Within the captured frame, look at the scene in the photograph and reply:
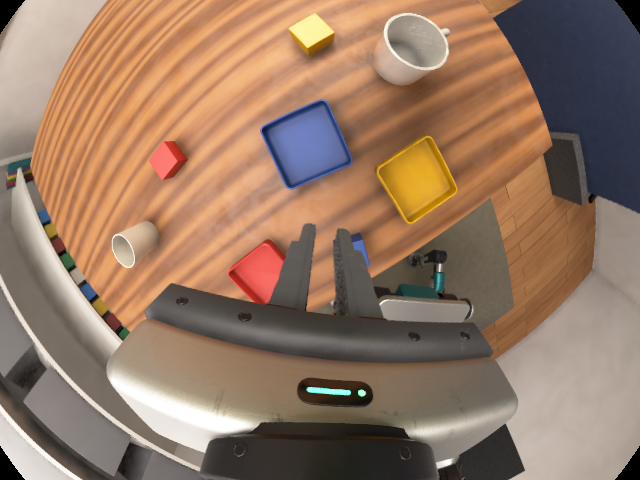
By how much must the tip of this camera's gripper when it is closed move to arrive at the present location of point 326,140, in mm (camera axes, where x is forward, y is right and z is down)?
(125, 6, -153)

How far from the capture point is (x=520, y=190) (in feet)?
3.41

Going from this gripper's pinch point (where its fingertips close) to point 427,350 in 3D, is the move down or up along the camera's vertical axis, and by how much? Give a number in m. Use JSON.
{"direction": "down", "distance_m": 0.039}

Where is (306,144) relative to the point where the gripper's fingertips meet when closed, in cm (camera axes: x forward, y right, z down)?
(12.8, -2.5, -14.7)

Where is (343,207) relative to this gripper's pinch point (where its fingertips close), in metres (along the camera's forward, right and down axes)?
(0.169, 0.035, -0.052)

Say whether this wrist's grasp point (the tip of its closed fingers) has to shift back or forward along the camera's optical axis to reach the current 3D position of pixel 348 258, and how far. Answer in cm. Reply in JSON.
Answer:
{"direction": "back", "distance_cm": 6.2}

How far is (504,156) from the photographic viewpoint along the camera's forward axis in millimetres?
324

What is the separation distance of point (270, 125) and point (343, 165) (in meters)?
0.13

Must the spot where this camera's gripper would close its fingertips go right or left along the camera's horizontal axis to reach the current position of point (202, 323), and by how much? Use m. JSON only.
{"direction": "left", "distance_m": 0.041}

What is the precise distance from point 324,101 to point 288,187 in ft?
0.46

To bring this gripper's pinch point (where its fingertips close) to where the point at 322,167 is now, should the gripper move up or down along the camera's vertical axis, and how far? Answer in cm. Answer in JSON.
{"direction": "up", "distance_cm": 11.3}

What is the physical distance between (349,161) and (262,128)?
0.14 metres

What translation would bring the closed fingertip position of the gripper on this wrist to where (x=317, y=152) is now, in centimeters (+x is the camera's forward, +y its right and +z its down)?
(13.3, -0.8, -13.5)

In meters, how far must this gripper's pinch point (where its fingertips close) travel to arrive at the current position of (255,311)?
0.14

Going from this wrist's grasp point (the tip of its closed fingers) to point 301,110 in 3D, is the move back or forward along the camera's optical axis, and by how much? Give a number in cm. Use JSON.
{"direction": "forward", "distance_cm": 9.7}

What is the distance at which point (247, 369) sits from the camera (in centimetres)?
5.0

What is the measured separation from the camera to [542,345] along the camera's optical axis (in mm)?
1331

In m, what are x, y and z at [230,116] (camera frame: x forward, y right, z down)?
(0.321, -0.148, -0.204)

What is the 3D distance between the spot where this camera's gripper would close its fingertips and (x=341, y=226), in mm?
186

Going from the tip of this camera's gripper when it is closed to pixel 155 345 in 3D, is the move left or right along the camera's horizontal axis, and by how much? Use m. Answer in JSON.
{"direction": "left", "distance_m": 0.050}
